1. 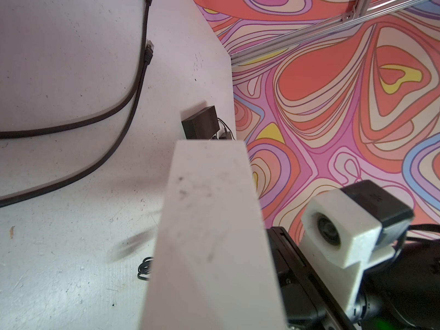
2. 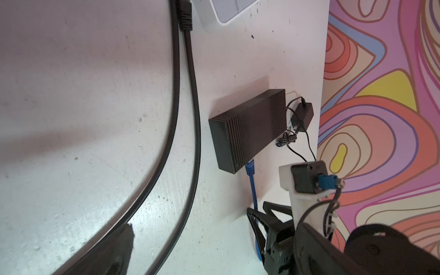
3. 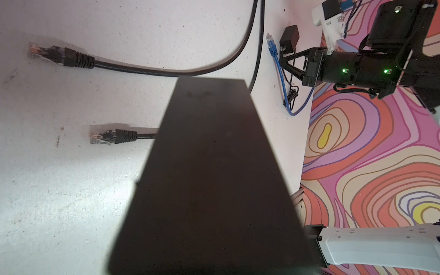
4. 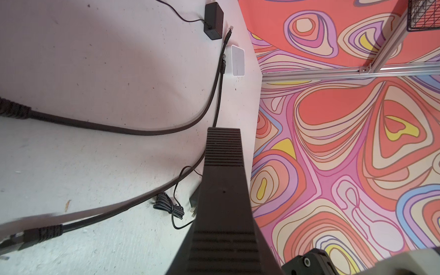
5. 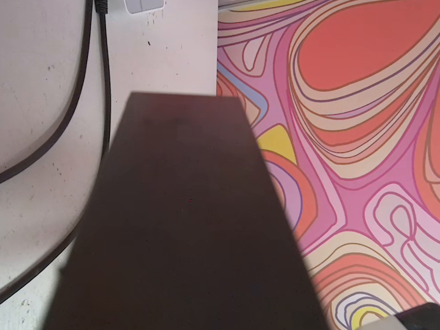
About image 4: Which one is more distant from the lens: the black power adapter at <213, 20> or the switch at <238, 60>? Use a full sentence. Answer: Of the black power adapter at <213, 20> and the switch at <238, 60>, the camera is farther from the switch.
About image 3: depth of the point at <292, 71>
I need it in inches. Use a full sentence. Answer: The camera sees the point at <292, 71> at a depth of 17.0 in.
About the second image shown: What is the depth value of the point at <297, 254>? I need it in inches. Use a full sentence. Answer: The point at <297, 254> is at a depth of 3.7 in.
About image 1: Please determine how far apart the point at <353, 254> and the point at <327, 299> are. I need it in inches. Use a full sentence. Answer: The estimated distance from the point at <327, 299> to the point at <353, 254> is 2.5 in.
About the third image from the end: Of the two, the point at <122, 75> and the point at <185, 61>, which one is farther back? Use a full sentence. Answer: Between the point at <122, 75> and the point at <185, 61>, the one lying at greater depth is the point at <185, 61>.
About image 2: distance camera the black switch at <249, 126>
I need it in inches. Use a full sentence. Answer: The image puts the black switch at <249, 126> at a depth of 8.6 in.
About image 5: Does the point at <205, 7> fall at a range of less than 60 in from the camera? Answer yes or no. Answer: yes
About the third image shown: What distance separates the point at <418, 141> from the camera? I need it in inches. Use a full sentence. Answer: The range from the camera to the point at <418, 141> is 22.5 in.
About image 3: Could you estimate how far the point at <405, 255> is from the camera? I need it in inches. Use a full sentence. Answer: From where the picture was taken, the point at <405, 255> is about 13.6 in away.
